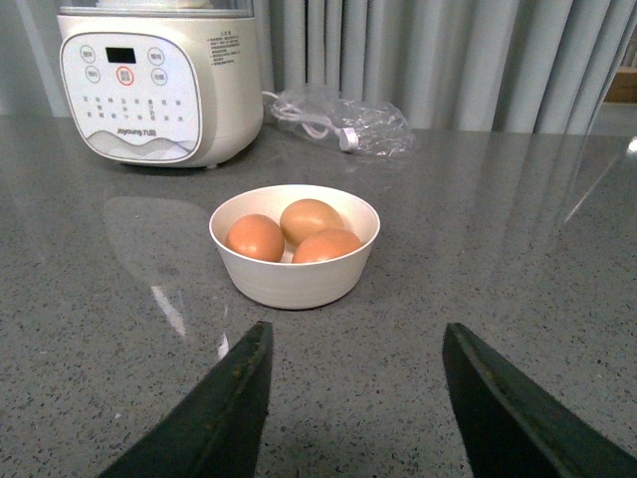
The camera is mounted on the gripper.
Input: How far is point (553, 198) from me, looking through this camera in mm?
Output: Estimated at 433 millimetres.
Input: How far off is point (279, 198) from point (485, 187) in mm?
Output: Estimated: 265 millimetres.
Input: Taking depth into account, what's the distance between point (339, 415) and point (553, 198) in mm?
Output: About 368 millimetres apart.
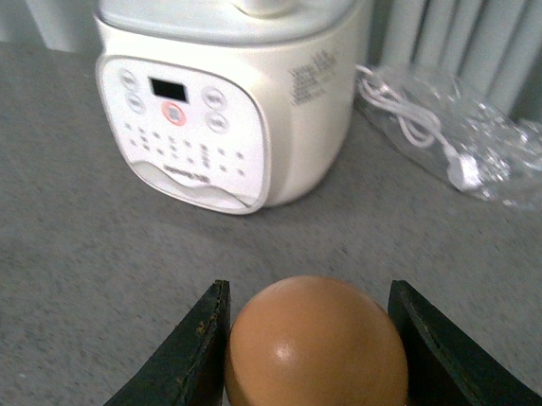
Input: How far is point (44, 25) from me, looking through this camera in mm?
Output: Estimated at 623 millimetres.
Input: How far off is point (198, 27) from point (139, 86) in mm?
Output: Estimated: 67 millimetres.
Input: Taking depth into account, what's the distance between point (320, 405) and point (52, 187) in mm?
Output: About 409 millimetres apart.
